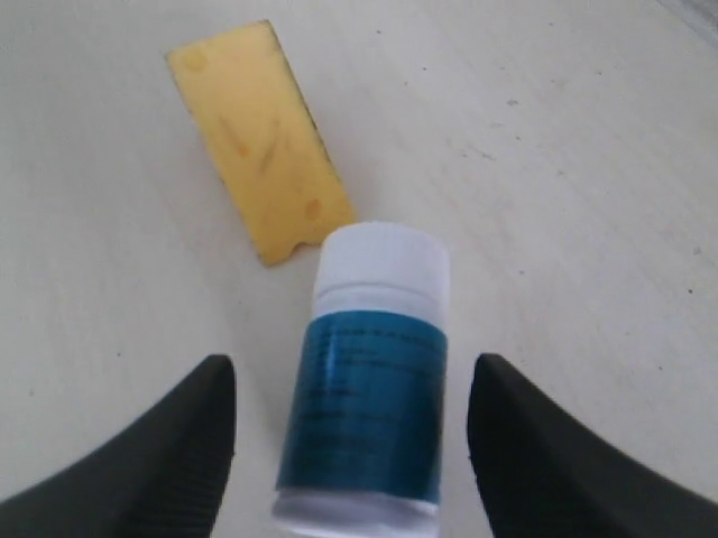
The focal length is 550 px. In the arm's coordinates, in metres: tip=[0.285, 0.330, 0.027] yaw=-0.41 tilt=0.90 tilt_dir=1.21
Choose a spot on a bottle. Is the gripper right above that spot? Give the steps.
Bottle: pixel (370, 381)
Where the gripper would land: (354, 392)
Gap right in the image ≈ 0.004 m
Gap up in the image ≈ -0.002 m
Image right, in the arm's axes = (cos(yaw), sin(yaw)) = (cos(-0.41), sin(-0.41)) = (0.917, -0.399)
Image up, in the arm's axes = (-sin(yaw), cos(yaw)) = (0.399, 0.917)
Move = gap right × image right + gap up × image up = 0.004 × (0.917, -0.399) + (-0.002) × (0.399, 0.917) = (0.003, -0.003) m
New position = tip + move = (0.285, 0.330) + (0.003, -0.003) = (0.288, 0.327) m
Length of the move = √(0.003² + (-0.003)²) = 0.004 m
Lined up (within 0.02 m)? 0.004 < 0.02, so yes
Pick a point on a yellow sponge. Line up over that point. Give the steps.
Yellow sponge: pixel (257, 135)
Where the gripper would land: (354, 392)
Gap right in the image ≈ -0.031 m
Gap up in the image ≈ 0.082 m
Image right, in the arm's axes = (cos(yaw), sin(yaw)) = (cos(-0.41), sin(-0.41)) = (0.917, -0.399)
Image up, in the arm's axes = (-sin(yaw), cos(yaw)) = (0.399, 0.917)
Move = gap right × image right + gap up × image up = -0.031 × (0.917, -0.399) + 0.082 × (0.399, 0.917) = (0.004, 0.088) m
New position = tip + move = (0.285, 0.330) + (0.004, 0.088) = (0.289, 0.418) m
Length of the move = √(0.004² + 0.088²) = 0.088 m
Lined up already (within 0.02 m)? 0.088 ≥ 0.02, so no
